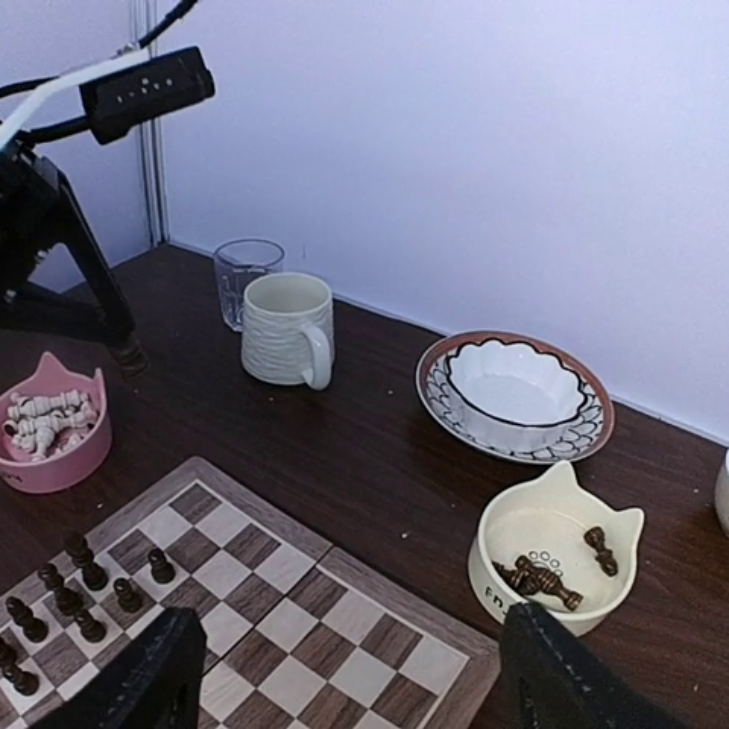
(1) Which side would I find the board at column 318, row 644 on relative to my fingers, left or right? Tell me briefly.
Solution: From what I can see, left.
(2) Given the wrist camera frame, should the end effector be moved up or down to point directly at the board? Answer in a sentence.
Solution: Head down to aim at the board.
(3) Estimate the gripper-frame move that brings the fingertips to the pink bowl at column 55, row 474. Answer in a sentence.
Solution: It's 24.6 centimetres left, 15.3 centimetres down and 24.6 centimetres forward.
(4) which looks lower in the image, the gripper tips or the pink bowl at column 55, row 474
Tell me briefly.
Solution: In the image, the gripper tips appear lower than the pink bowl at column 55, row 474.
